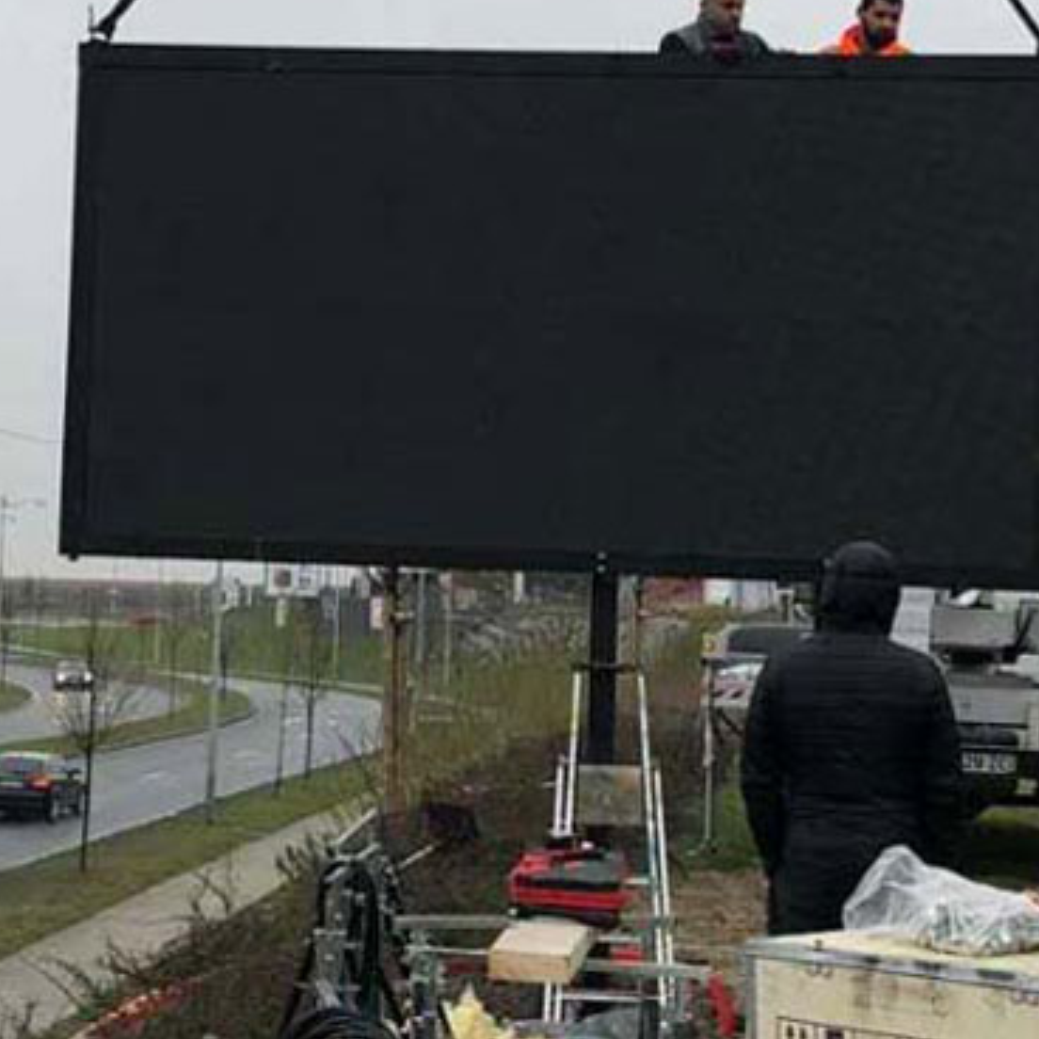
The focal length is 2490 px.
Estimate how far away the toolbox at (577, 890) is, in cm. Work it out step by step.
Edges: (508, 883), (631, 884)
Physical span: about 38.4 cm
Span in the image = sqrt((631 - 508)^2 + (884 - 883)^2) = 123 px
Distance = focal length * physical span / span in the image = 2490 * 38.4 / 123 = 777.4 cm
